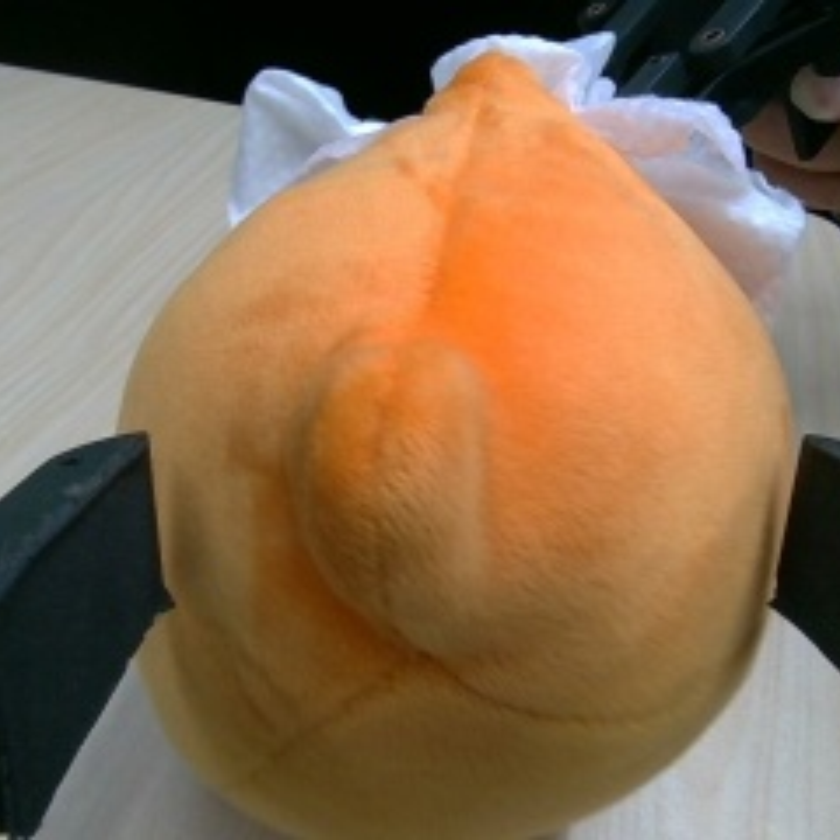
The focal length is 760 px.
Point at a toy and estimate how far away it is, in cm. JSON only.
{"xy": [449, 474], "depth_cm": 7.3}
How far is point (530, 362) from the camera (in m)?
0.077
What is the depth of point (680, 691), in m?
0.085
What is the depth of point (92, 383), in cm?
26.8
